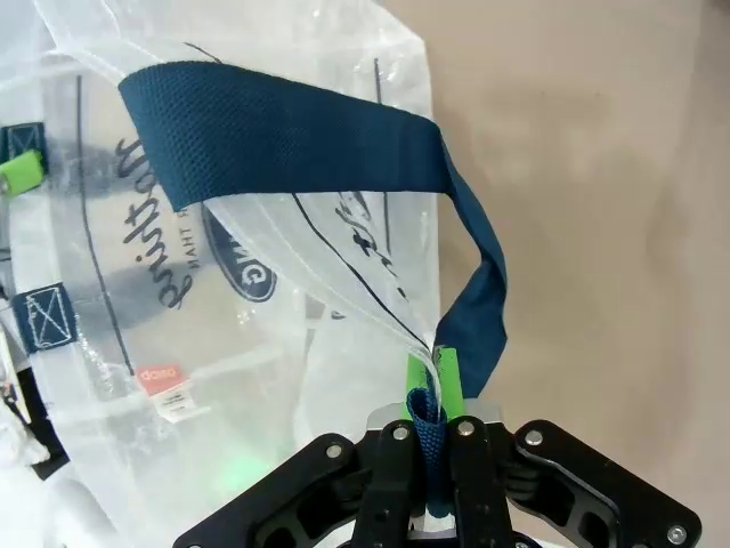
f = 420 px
Give me the depth of the spot at (678, 430).
=> 9.4 inches
Estimate, in the real 3D scene, the distance from the spot at (537, 164) to the spot at (598, 138).
=> 1.9 inches
What's the distance from my viewpoint to the spot at (480, 111)?
=> 10.7 inches
Taking depth into account, what's the distance between the spot at (512, 383) and the spot at (678, 430)?
=> 5.7 inches
What's the z-distance of the spot at (598, 138) from the camera?
=> 9.3 inches
how far away is the spot at (443, 27) from the camera in this shot
=> 10.5 inches
Depth to the spot at (537, 164), please.
=> 10.3 inches
